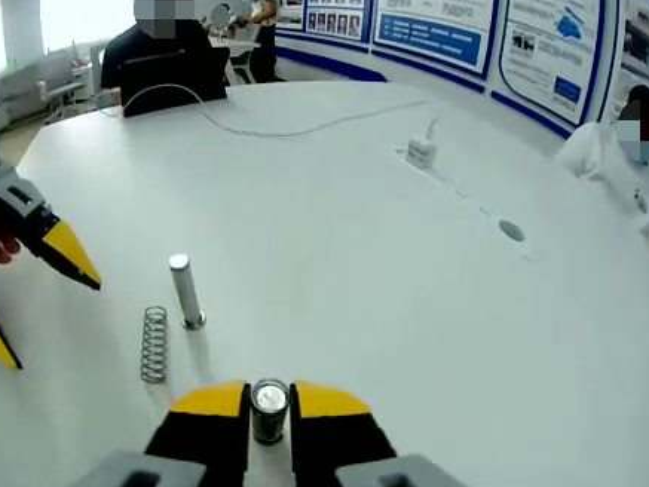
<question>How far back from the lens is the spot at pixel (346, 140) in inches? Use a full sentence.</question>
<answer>In this image, the depth of the spot at pixel (346, 140) is roughly 18.9in.</answer>
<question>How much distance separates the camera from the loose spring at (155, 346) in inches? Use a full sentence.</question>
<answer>Seen from the camera, the loose spring at (155, 346) lies at a depth of 6.8in.</answer>
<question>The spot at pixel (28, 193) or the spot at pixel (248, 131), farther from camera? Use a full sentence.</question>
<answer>Of the pair the spot at pixel (28, 193) and the spot at pixel (248, 131), the one farther out is the spot at pixel (248, 131).</answer>
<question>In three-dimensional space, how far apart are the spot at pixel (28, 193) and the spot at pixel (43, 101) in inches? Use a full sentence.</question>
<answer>The distance from the spot at pixel (28, 193) to the spot at pixel (43, 101) is 158.8in.</answer>
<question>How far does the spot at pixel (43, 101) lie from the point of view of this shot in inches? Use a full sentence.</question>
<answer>The spot at pixel (43, 101) has a depth from the camera of 88.9in.</answer>
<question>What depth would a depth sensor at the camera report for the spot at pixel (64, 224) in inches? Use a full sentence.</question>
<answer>In camera coordinates, the spot at pixel (64, 224) has a depth of 5.5in.</answer>
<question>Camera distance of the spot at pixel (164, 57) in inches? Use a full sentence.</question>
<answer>From where the picture was taken, the spot at pixel (164, 57) is about 18.1in away.</answer>
